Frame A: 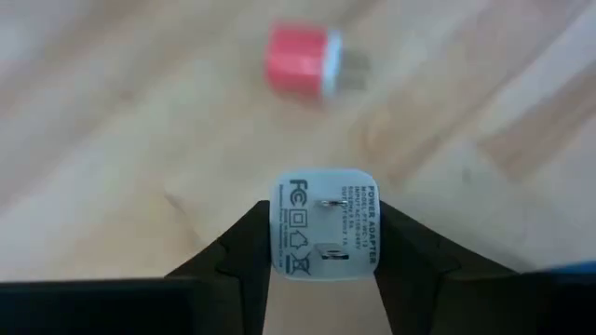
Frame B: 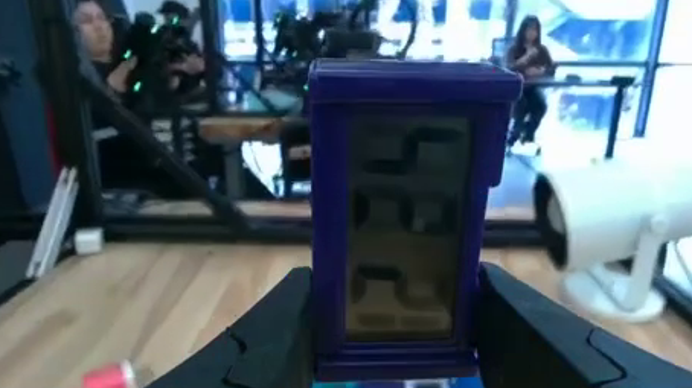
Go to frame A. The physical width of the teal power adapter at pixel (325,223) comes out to 0.032 m.
